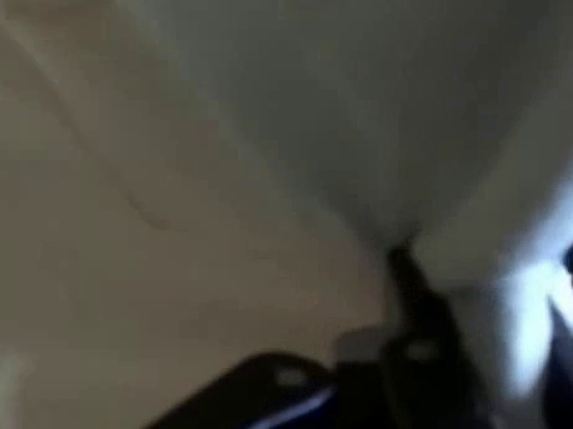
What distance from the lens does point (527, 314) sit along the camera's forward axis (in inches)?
5.05

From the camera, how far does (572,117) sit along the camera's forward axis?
0.122 m

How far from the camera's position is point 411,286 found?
0.449ft

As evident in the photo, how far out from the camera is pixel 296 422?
113 millimetres

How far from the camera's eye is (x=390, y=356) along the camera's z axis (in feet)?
0.399

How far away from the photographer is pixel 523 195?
0.126m

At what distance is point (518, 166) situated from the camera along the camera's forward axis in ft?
0.413

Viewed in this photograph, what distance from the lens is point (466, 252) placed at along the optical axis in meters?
0.131

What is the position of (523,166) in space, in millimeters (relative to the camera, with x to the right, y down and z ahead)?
(32, -7, 126)

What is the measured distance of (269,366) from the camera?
12.0cm
